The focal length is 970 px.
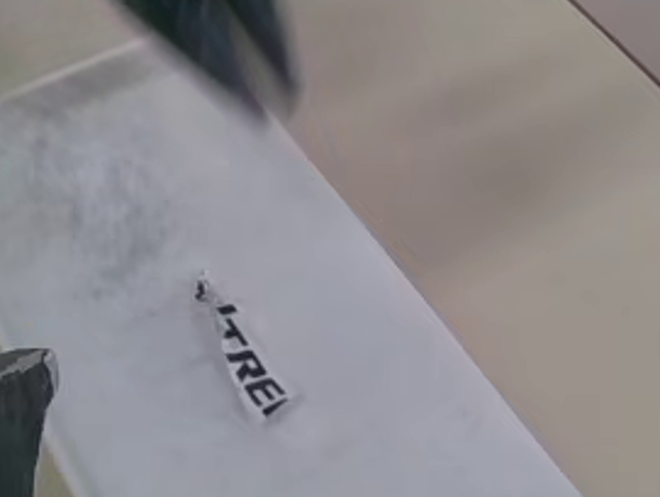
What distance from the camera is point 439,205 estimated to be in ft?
0.84

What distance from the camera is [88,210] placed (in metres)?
0.26

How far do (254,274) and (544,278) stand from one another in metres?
0.07

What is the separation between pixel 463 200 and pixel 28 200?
0.12m

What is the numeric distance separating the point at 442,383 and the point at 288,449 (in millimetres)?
40

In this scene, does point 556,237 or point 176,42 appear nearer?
point 176,42

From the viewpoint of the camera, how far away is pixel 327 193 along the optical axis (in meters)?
0.26

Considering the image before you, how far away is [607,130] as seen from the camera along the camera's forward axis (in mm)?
280

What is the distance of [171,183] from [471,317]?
0.09 metres

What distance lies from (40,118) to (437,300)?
0.12 metres

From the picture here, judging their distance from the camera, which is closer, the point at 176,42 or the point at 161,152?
the point at 176,42

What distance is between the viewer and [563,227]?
0.841 ft

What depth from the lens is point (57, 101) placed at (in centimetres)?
27.7

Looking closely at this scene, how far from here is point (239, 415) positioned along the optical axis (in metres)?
0.22

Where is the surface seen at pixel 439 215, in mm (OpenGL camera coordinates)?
(29, 8, -255)

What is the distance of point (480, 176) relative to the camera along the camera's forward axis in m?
0.27

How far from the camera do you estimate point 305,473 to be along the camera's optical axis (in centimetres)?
21.4

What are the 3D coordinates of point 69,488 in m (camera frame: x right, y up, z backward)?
(-0.058, -0.054, -0.211)

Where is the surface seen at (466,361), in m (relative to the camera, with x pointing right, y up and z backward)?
(0.033, -0.027, -0.230)

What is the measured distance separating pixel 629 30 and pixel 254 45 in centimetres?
14.9
